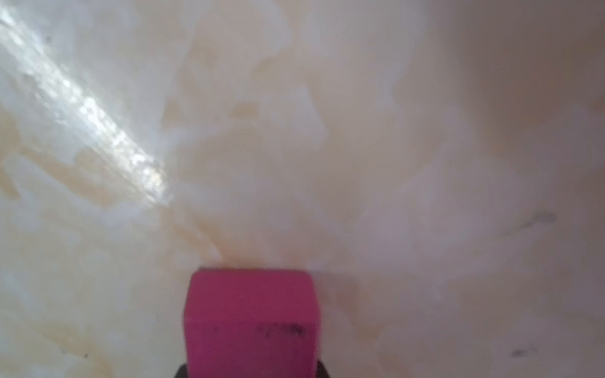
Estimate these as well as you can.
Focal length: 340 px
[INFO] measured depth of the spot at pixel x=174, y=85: 6.2 cm
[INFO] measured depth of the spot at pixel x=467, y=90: 7.1 cm
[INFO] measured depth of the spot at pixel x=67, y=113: 6.1 cm
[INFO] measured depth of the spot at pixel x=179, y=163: 6.9 cm
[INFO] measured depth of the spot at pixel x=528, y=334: 9.9 cm
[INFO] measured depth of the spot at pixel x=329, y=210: 7.8 cm
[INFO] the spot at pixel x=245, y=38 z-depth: 6.1 cm
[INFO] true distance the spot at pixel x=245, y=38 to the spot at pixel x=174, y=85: 1.6 cm
